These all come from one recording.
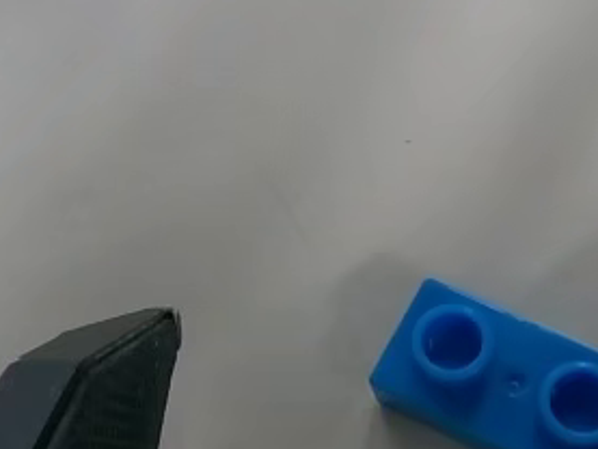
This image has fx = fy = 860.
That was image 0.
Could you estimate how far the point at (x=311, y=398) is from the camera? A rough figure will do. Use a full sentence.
Seen from the camera, the point at (x=311, y=398) lies at a depth of 111mm.
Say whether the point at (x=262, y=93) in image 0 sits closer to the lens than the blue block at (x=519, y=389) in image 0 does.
No
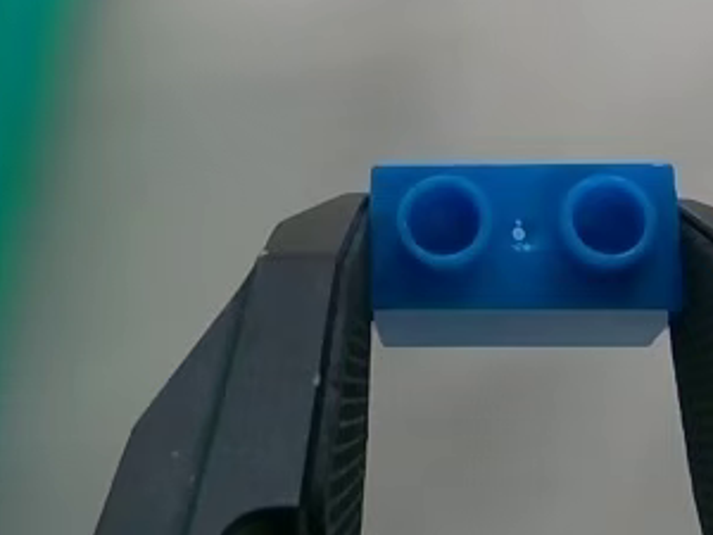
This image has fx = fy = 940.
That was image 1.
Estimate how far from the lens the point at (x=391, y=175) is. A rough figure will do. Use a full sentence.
Looking through the camera, the point at (x=391, y=175) is about 93mm away.
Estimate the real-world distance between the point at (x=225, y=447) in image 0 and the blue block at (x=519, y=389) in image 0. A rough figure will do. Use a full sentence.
Taking depth into account, the point at (x=225, y=447) in image 0 and the blue block at (x=519, y=389) in image 0 are 39mm apart.
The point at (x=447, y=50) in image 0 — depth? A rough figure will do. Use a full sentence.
The point at (x=447, y=50) in image 0 lies at roughly 132mm from the camera.
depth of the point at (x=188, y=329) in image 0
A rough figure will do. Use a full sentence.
The image puts the point at (x=188, y=329) in image 0 at a depth of 120mm.
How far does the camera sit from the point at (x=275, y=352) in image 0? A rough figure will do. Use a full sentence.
Relative to the camera, the point at (x=275, y=352) in image 0 sits at a depth of 115mm.
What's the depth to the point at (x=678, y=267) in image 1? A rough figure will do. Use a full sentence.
From the lens, the point at (x=678, y=267) in image 1 is about 89mm away.
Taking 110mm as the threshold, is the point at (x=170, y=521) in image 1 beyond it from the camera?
No
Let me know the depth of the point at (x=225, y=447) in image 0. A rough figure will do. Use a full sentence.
Seen from the camera, the point at (x=225, y=447) in image 0 lies at a depth of 111mm.
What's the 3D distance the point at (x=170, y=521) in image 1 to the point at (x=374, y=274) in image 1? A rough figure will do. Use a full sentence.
In the real scene, the point at (x=170, y=521) in image 1 and the point at (x=374, y=274) in image 1 are separated by 38mm, point to point.
